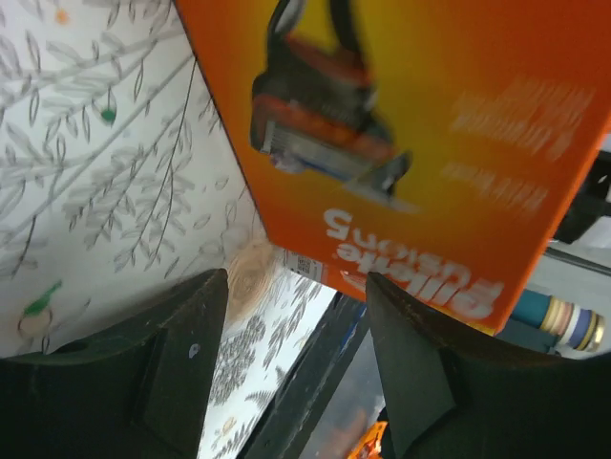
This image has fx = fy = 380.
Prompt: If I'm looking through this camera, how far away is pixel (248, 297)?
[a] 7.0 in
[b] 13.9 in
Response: a

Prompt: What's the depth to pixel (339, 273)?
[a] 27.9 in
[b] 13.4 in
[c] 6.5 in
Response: c

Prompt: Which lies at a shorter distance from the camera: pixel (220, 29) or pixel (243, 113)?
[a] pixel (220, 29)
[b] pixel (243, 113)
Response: a

